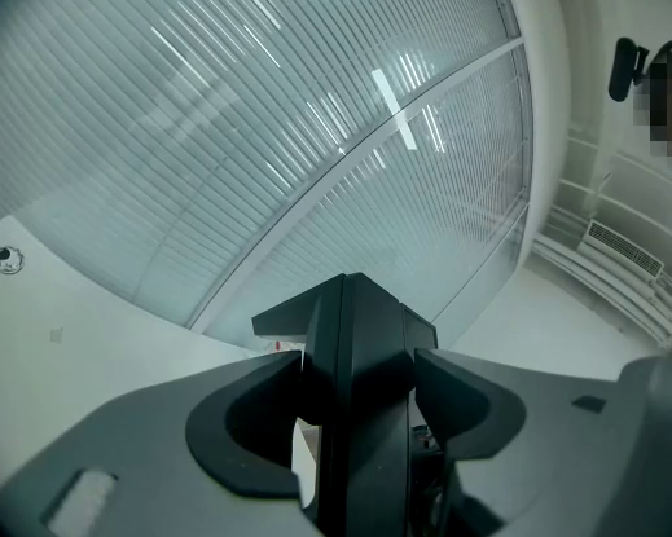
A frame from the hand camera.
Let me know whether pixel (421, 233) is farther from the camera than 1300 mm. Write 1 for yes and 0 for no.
0
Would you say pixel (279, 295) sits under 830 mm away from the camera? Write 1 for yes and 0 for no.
1
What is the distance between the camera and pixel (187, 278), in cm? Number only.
40.6
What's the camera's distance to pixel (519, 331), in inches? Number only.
60.5
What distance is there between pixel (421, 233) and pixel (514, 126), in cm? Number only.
79.8
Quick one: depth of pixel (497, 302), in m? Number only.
1.792
